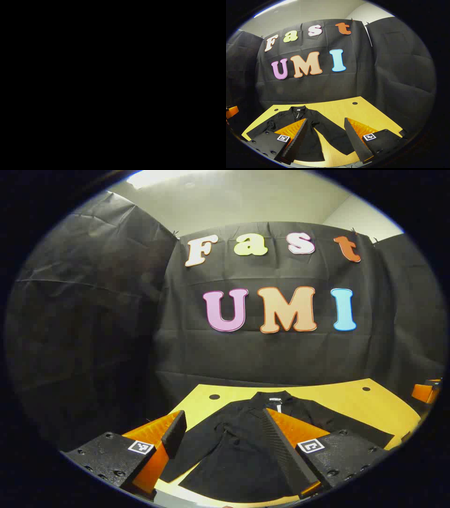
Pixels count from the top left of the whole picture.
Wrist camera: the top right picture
Depth reading at the black garment near (307, 140)?
=> 26.6 centimeters
The spot at (380, 115) or the spot at (335, 103), farther from camera?
=> the spot at (335, 103)
The spot at (365, 67) — depth?
=> 90.4 centimeters
